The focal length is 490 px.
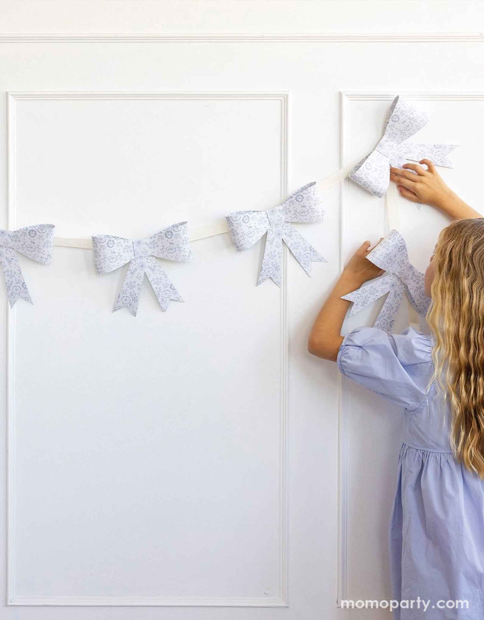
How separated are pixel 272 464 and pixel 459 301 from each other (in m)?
0.60

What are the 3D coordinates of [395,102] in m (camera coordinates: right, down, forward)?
(0.38, -0.51, 1.20)

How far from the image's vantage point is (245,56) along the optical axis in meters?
1.22

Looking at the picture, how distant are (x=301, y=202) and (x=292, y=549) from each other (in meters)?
0.88

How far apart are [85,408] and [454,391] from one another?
0.88 meters

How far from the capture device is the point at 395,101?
1.20 meters

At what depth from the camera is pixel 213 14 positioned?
1228 mm

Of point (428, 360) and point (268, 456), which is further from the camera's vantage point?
point (268, 456)

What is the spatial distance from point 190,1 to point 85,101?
1.18 feet

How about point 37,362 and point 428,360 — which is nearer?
point 428,360

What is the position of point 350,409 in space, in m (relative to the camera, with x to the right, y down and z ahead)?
(0.28, 0.25, 1.25)

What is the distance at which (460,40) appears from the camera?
121 centimetres

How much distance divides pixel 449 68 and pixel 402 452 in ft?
3.12

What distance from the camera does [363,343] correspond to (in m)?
1.11

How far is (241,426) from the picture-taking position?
1.26 metres

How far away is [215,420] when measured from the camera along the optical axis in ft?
4.12

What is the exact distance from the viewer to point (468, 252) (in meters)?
1.03

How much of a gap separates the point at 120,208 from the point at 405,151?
2.39 feet

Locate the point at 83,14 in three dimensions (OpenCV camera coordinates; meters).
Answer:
(-0.40, -0.74, 1.23)

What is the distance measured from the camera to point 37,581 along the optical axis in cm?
126

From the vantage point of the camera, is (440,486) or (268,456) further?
(268,456)
